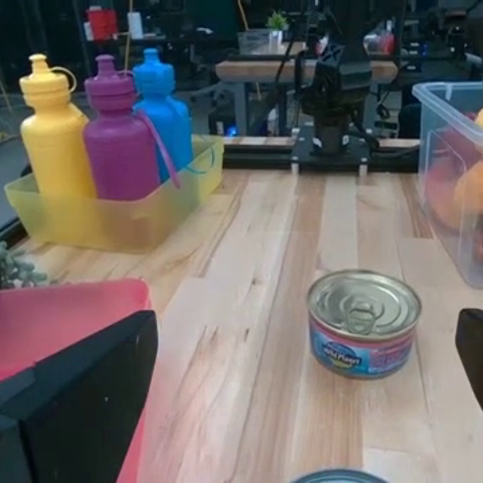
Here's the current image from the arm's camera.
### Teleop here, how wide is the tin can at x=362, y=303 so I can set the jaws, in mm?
I'd say 77mm.

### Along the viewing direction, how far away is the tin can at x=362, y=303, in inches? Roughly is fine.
Roughly 13in from the viewpoint.

